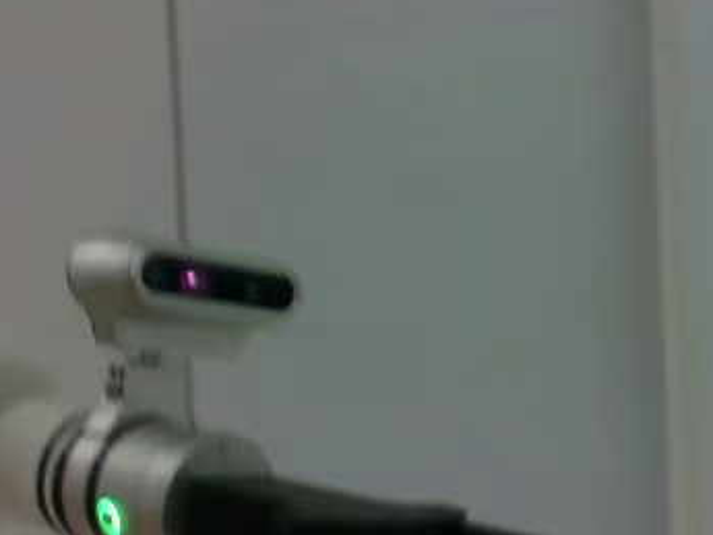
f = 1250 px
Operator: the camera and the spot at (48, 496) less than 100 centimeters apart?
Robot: yes
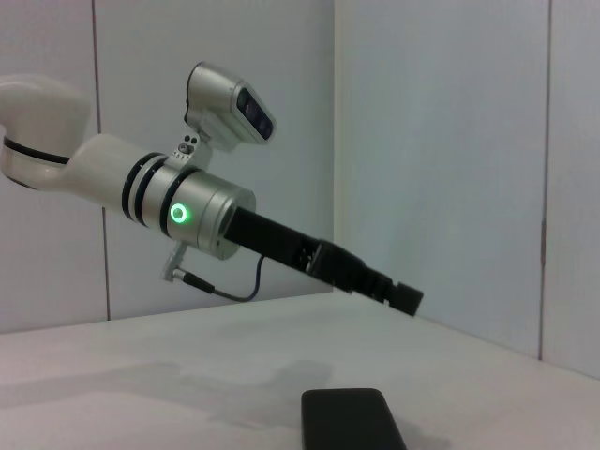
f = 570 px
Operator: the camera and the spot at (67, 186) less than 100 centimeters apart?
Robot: yes
